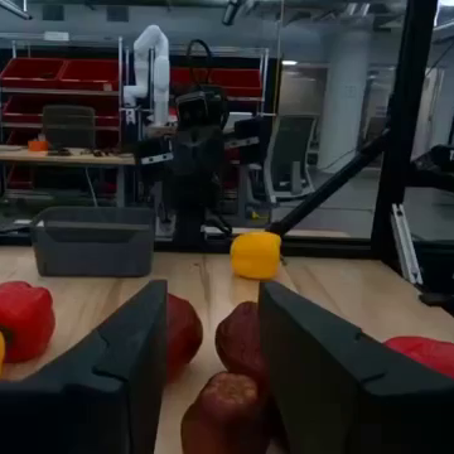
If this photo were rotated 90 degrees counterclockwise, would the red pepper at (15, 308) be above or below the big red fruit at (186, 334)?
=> Below.
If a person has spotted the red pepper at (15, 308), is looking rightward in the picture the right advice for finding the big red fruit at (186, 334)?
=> Yes.
